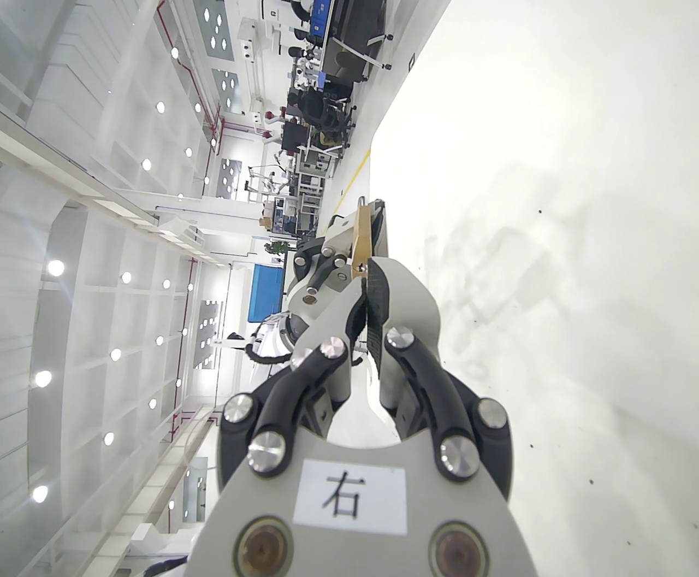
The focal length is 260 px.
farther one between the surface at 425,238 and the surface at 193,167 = surface at 193,167
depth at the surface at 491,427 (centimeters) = 6.5
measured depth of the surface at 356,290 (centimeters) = 11.4
